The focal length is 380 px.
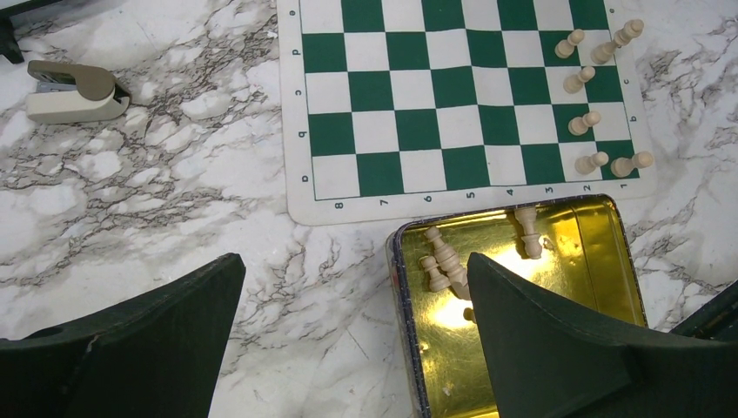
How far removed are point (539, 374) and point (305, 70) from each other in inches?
11.82

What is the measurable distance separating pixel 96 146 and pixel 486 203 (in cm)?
31.9

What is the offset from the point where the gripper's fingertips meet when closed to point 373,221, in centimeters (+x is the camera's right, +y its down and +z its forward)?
(0.8, -1.2, 16.1)

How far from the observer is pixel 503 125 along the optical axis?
33.5 centimetres

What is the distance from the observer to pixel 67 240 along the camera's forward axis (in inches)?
11.10

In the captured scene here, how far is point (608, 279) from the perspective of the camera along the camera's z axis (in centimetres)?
29.7

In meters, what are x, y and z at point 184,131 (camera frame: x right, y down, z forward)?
(-0.153, -0.066, 0.304)

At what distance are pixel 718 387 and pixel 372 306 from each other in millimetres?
262

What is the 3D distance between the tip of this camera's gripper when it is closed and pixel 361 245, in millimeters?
157

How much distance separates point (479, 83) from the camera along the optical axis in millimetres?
338

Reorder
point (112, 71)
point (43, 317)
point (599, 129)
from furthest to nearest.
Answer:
point (599, 129)
point (112, 71)
point (43, 317)

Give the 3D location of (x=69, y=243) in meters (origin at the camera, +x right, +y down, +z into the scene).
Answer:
(-0.229, 0.023, 0.282)

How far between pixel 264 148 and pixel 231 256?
0.187 metres

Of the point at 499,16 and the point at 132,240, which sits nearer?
the point at 132,240

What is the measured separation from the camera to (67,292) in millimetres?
276

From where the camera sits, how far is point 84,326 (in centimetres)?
7.7

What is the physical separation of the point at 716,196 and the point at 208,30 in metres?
0.487

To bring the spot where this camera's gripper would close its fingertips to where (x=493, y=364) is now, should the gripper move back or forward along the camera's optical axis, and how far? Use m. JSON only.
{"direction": "back", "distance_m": 0.031}

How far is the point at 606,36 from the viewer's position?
36.2cm

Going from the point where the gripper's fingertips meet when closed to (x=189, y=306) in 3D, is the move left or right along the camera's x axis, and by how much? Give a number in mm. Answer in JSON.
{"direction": "left", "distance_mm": 43}

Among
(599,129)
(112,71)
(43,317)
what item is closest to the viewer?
(43,317)

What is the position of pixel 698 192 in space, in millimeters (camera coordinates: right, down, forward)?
(306, -19, 350)

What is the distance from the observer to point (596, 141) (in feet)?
1.127

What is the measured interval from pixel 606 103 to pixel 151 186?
406 mm

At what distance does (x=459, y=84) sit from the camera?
33.6 cm

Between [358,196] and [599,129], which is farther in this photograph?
[599,129]
